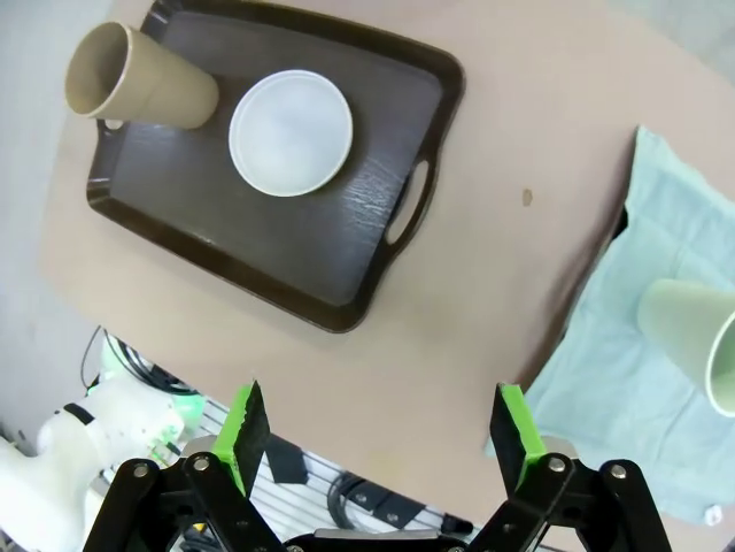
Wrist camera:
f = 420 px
depth excess of point x=105, y=290 over point x=388, y=258 = 10.3 cm.
sensor-to-point x=281, y=40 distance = 38.4 cm.
point x=665, y=470 camera range = 37.8 cm.
